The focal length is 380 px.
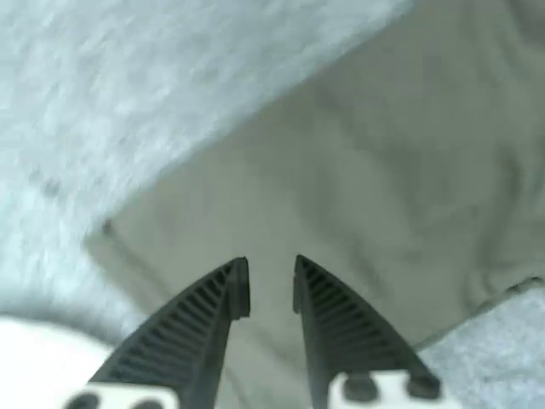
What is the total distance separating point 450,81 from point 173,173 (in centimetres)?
15.4

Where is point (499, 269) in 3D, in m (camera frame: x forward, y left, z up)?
(0.212, -0.125, -0.035)

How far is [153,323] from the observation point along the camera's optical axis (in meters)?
0.098

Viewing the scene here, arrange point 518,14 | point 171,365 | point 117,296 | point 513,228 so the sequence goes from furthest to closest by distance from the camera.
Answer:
point 117,296, point 513,228, point 518,14, point 171,365

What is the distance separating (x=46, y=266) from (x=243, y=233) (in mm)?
123

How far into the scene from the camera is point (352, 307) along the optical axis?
10.4 cm

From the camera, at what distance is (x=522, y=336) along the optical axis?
8.61 inches

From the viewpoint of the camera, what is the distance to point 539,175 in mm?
200

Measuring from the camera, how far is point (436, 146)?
20.1cm

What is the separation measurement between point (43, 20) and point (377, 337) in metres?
0.227

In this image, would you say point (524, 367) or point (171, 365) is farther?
point (524, 367)

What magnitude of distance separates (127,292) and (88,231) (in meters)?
0.043

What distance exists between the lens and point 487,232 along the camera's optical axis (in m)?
0.208

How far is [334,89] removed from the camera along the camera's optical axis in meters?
0.200

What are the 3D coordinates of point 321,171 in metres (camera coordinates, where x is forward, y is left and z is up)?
(0.209, -0.028, 0.018)

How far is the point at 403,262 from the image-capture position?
215mm

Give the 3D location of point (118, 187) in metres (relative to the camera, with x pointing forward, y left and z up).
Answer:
(0.221, 0.087, 0.010)

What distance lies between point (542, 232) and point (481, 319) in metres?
0.058

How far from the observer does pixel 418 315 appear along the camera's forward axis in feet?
0.725

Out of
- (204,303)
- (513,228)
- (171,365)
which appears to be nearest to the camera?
(171,365)

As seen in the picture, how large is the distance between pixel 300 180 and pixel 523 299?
141 millimetres

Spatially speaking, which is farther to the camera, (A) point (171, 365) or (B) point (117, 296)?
(B) point (117, 296)
